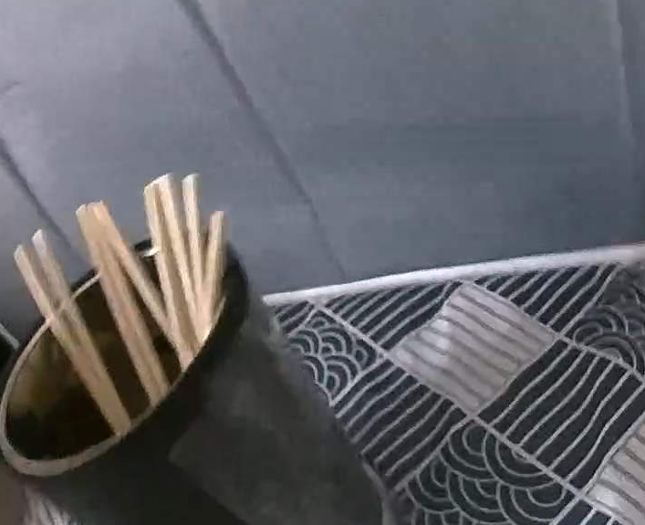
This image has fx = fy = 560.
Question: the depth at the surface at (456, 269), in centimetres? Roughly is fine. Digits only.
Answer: 37

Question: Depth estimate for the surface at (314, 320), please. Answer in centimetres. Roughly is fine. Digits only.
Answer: 39

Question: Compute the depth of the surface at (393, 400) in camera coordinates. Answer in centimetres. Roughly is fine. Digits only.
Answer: 31

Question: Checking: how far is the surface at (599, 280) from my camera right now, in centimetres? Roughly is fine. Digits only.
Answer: 32

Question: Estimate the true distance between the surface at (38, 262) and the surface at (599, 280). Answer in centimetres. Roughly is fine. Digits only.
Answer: 31

